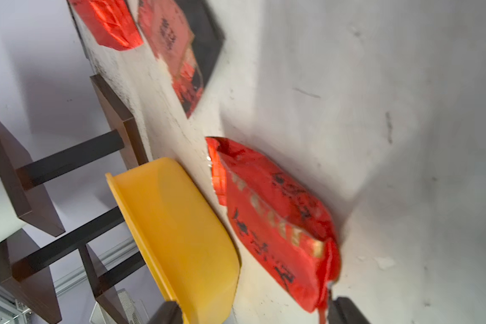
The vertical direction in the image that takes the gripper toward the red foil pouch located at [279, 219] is up.
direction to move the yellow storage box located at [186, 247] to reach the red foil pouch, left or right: right
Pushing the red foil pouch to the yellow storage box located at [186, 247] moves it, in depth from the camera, farther
